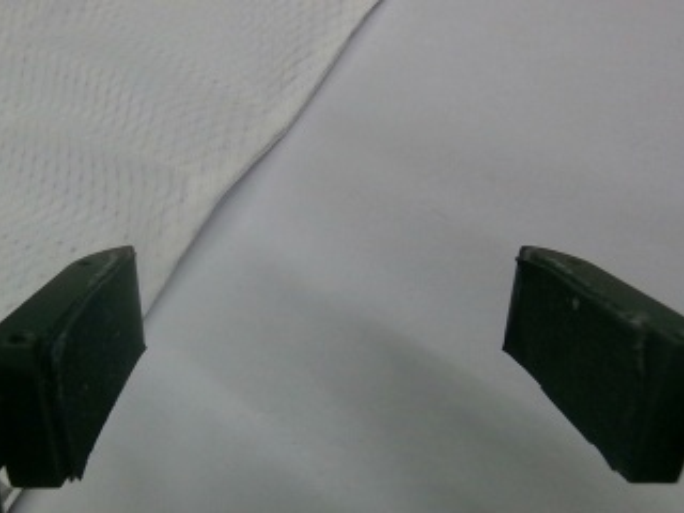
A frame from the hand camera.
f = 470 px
A straight line from point x=84, y=278 to the bag at x=39, y=137 would be 0.15 meters long.
From the camera's viewpoint, the closer of point x=242, y=169 and point x=340, y=445 is point x=340, y=445.
Point x=529, y=336 and point x=340, y=445 sit about 0.06 meters from each other.
The vector from point x=242, y=169 to point x=573, y=50 has a length of 0.14 meters.
The range from the camera to the bag at x=39, y=137 is 0.19 meters.
